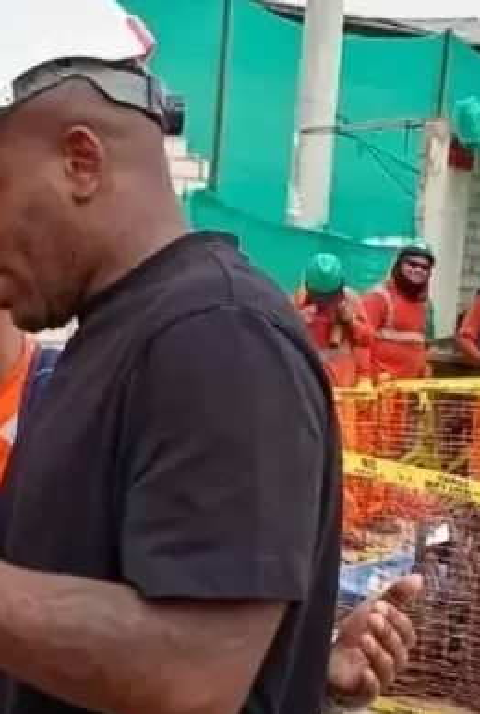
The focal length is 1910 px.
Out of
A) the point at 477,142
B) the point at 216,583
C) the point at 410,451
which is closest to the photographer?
the point at 216,583

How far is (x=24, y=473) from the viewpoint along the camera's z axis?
192 cm

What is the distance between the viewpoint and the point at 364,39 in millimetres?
15470

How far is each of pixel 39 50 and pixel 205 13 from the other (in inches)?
476

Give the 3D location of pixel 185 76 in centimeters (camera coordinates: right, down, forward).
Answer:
(-39, -198, 1372)

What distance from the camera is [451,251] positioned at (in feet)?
52.8

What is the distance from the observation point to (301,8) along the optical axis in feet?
50.2

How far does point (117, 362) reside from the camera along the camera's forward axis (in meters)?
1.81

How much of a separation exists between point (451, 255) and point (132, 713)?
576 inches

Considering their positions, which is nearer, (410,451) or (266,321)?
(266,321)

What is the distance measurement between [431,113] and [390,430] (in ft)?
21.9

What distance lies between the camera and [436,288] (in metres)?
16.3

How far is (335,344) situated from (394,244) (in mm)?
1850

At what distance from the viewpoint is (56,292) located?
1934 mm

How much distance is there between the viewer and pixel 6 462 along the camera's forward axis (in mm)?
2411

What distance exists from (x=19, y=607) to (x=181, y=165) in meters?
11.2

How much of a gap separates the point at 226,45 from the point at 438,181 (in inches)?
83.9

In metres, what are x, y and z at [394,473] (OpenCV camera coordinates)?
(0.63, 0.48, 7.91)

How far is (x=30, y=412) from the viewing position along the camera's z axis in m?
2.34

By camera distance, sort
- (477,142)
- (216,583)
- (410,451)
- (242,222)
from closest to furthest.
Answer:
(216,583)
(410,451)
(242,222)
(477,142)

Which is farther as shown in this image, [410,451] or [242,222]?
[242,222]

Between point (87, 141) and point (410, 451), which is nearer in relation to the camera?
point (87, 141)

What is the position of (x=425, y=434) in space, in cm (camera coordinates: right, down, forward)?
(93, 39, 970)
